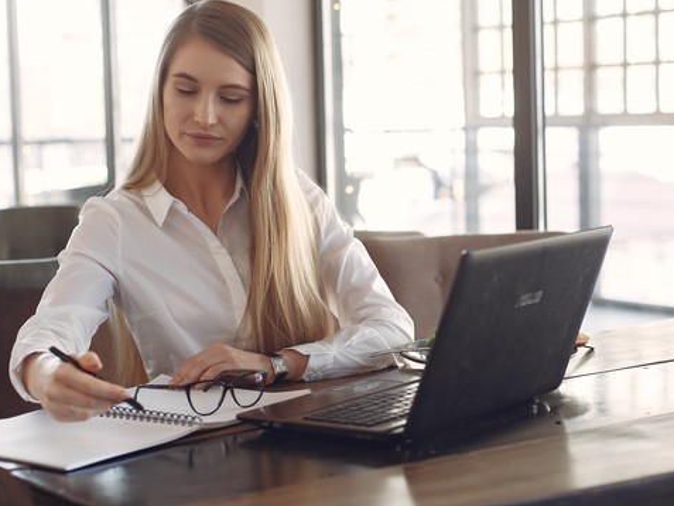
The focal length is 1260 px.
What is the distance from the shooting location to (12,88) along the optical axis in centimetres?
642

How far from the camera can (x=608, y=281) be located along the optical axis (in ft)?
11.9

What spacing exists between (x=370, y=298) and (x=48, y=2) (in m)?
4.49

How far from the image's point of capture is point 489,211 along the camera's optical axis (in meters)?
4.10

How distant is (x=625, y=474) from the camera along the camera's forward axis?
1.25 m

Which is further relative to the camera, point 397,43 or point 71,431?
point 397,43

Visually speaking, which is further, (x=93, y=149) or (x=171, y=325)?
(x=93, y=149)

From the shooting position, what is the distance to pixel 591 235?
1556 millimetres

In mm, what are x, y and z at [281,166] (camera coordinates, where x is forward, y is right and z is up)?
(2130, -93, 146)

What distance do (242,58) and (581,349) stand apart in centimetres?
73

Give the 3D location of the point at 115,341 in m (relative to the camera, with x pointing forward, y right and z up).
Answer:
(2.22, -0.39, -0.15)

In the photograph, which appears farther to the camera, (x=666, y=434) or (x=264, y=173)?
(x=264, y=173)

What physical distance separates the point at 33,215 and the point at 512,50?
62.1 inches

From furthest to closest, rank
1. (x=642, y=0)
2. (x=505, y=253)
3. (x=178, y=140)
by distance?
(x=642, y=0)
(x=178, y=140)
(x=505, y=253)

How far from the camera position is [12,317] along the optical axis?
91.9 inches

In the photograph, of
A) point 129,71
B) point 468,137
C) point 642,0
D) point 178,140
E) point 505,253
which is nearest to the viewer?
point 505,253

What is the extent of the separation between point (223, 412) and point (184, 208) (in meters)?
0.57

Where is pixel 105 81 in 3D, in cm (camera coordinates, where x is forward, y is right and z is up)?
(593, -108, 80)

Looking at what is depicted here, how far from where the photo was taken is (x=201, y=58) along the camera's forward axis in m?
2.04

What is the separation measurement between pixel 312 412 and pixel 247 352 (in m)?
0.34

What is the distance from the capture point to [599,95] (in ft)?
11.7

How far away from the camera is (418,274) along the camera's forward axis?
9.69ft

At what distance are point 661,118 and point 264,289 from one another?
5.65ft
